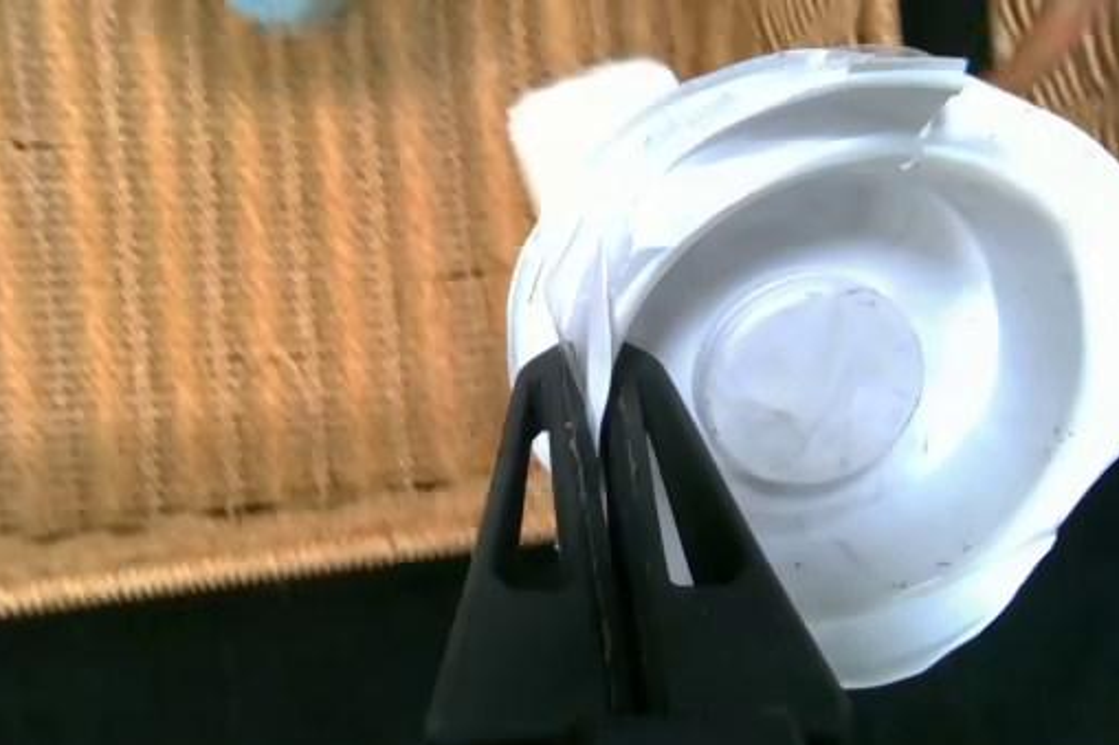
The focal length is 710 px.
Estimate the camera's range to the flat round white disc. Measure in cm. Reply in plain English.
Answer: 13.6 centimetres, roughly.
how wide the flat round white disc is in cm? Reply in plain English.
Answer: About 4.4 centimetres.
